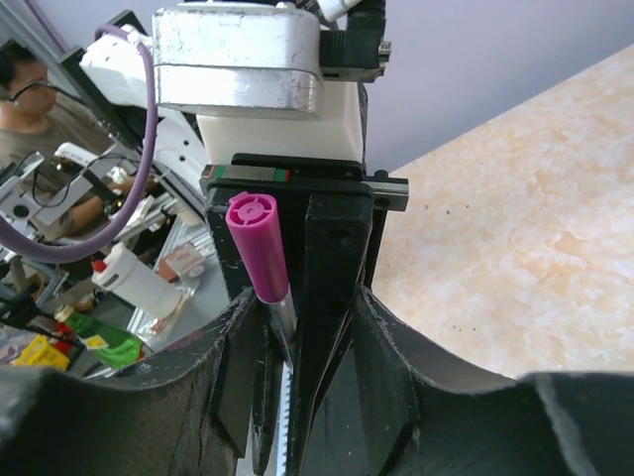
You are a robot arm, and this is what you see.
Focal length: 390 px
1. Give a pixel on the magenta cap, and its distance along the optical axis in inches.
(x=256, y=249), 4.5 inches
